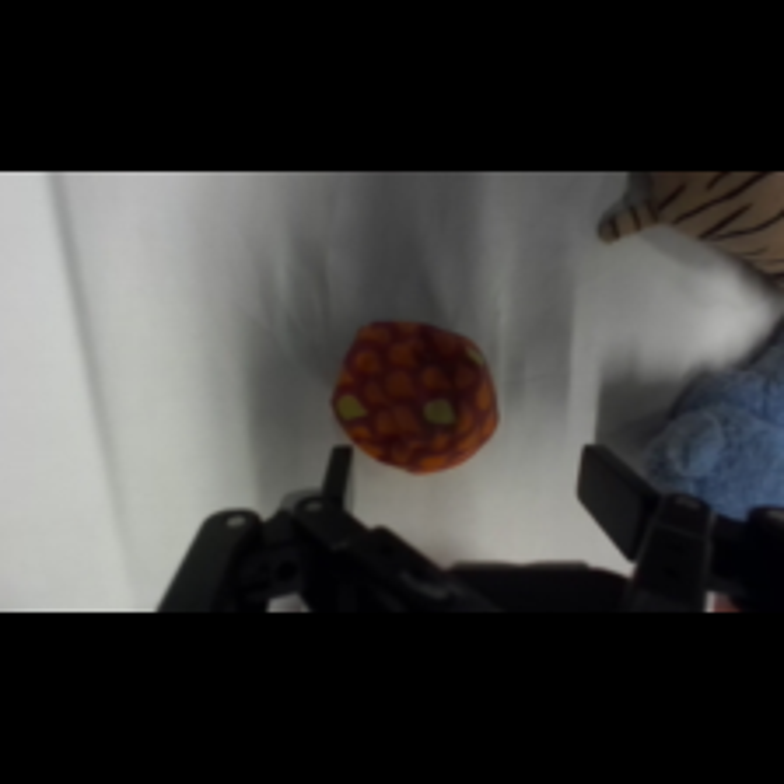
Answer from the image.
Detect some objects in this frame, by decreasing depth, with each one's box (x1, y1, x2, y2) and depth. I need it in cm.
tiger plush toy: [598, 172, 784, 287]; 16.6 cm
blue plush toy: [644, 332, 784, 522]; 16.6 cm
orange patterned ball: [332, 322, 500, 472]; 16.1 cm

